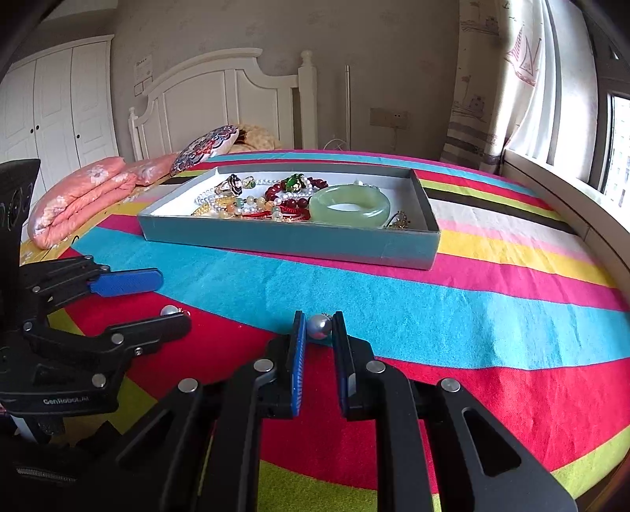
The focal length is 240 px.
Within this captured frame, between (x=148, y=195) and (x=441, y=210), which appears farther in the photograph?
(x=148, y=195)

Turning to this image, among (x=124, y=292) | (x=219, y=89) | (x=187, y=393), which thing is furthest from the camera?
(x=219, y=89)

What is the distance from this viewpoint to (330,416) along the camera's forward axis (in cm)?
9.4

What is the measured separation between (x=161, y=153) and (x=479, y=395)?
1.995 meters

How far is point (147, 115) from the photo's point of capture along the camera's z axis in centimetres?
124.0

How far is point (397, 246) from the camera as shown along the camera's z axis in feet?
0.533

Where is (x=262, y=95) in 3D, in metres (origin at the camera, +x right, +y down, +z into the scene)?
(-0.282, -0.858, 1.033)

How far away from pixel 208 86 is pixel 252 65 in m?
0.315

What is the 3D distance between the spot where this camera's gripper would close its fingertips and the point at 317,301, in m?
0.027

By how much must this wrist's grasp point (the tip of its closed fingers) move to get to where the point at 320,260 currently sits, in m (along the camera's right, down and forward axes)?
(0.002, -0.037, 0.059)

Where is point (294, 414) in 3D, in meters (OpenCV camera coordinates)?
(-0.007, 0.050, 0.068)

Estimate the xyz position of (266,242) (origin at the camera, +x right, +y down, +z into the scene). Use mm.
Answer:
(-39, -15, 189)

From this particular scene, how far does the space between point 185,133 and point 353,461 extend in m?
1.740

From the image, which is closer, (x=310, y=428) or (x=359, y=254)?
(x=310, y=428)

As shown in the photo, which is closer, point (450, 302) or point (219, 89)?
point (450, 302)

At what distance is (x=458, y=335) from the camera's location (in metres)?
0.123

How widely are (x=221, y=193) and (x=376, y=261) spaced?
8.81 inches

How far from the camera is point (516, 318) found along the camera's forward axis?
125 mm

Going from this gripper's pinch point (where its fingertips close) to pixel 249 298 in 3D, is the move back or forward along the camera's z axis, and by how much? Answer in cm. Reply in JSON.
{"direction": "forward", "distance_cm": 2.9}

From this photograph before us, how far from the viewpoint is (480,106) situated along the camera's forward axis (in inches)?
22.31

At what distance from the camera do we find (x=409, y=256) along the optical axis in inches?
6.51

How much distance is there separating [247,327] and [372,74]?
1203 mm

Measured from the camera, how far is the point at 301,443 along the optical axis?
8.4cm

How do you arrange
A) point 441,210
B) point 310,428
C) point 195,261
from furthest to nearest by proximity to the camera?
point 441,210, point 195,261, point 310,428

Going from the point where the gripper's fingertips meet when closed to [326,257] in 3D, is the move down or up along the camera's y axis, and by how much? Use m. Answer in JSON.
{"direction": "up", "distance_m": 0.039}

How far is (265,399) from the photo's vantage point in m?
0.069

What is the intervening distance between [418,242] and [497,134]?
1.998ft
